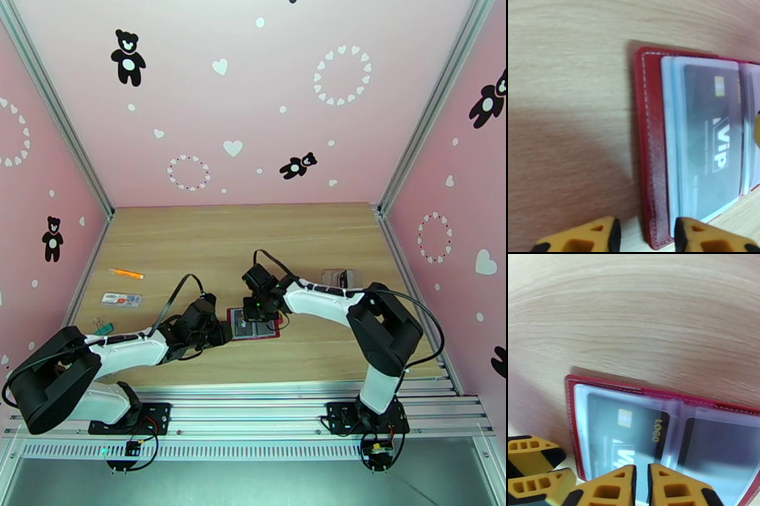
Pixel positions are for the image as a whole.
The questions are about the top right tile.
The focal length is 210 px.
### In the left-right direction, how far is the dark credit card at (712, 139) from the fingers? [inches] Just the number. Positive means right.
1.4

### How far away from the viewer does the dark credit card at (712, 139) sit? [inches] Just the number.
4.4

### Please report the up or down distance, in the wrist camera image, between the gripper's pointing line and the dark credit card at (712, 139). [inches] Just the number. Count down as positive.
-0.9

